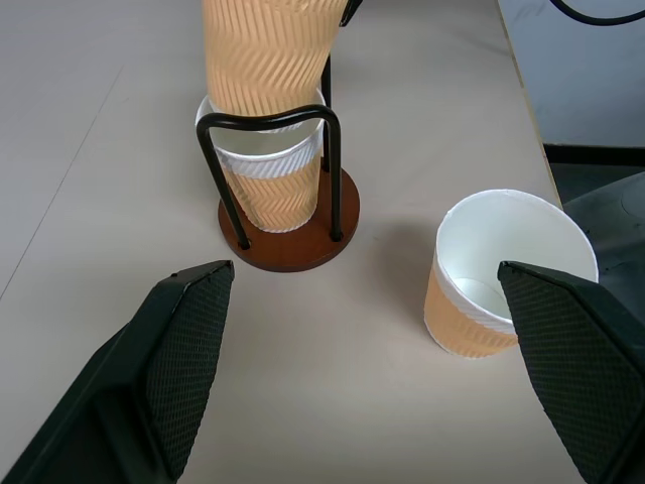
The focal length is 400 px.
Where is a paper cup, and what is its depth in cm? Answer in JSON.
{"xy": [267, 47], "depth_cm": 15.7}
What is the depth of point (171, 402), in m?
0.068
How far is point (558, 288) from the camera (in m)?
0.079
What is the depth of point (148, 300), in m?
0.074
